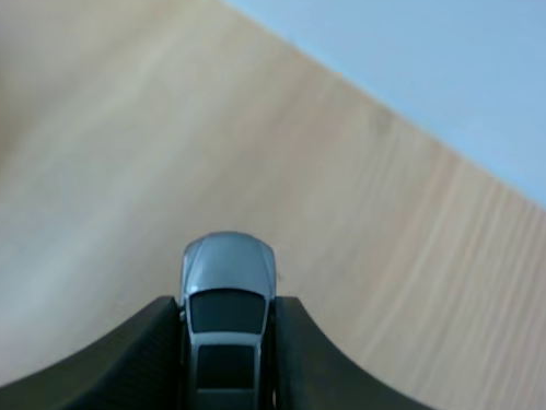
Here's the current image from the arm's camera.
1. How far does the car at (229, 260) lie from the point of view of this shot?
11.2cm.
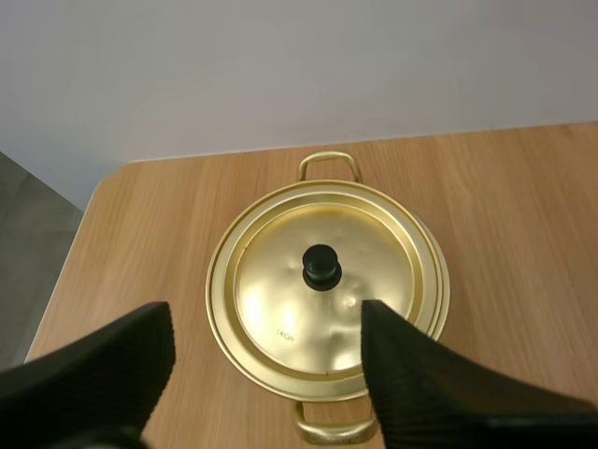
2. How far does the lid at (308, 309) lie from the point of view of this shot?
24.9cm.
